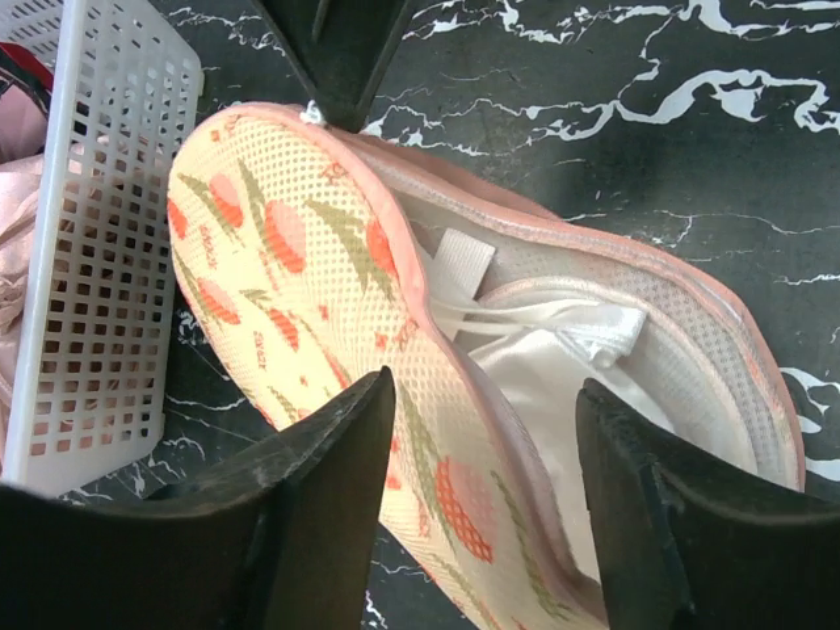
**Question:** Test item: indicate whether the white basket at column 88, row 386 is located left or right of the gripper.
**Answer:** left

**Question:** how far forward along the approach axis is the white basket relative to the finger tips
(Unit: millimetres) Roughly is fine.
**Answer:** 89 millimetres

